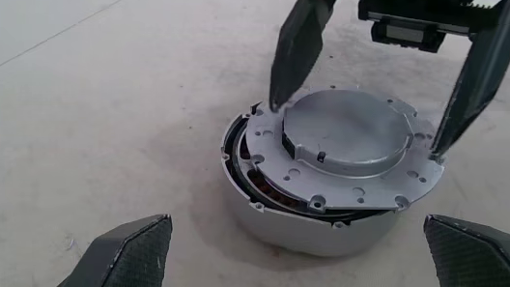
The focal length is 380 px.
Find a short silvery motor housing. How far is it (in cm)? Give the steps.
Pixel: (323, 172)
Endpoints: (228, 188), (432, 156)
Apparent span = sqrt((432 - 228)^2 + (188 - 156)^2) = 206 px
Physical span: about 9.0 cm
Distance from the camera = focal length * physical span / apparent span = 380 * 9.0 / 206 = 16.6 cm
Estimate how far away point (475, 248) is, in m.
0.079
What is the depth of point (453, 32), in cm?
16.7
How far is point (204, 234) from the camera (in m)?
0.179
